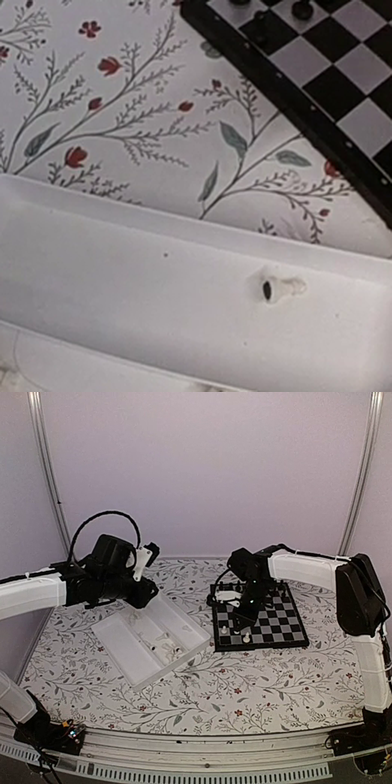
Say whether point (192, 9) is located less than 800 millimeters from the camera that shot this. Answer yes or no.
Yes
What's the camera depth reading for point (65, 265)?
Maybe 293 millimeters.
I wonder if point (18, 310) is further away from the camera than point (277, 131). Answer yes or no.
No
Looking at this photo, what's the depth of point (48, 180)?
About 317 millimeters.
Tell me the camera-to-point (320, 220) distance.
The depth is 305 millimeters.
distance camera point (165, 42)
Roughly 357 millimeters from the viewpoint.
